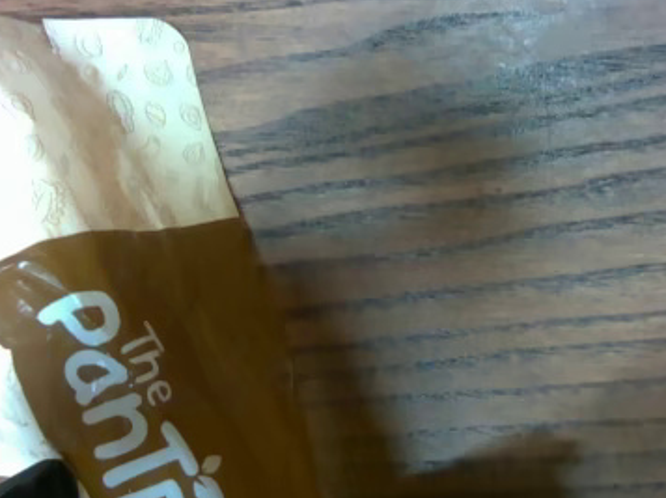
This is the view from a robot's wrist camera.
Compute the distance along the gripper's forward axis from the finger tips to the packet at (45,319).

0.6 centimeters.

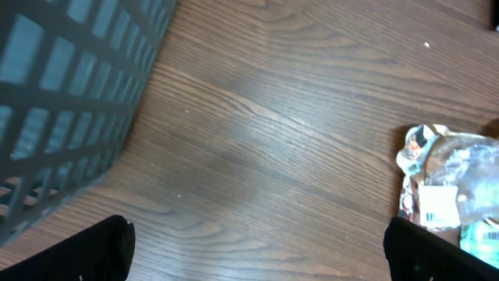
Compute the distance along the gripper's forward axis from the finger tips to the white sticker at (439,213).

16.3 centimeters.

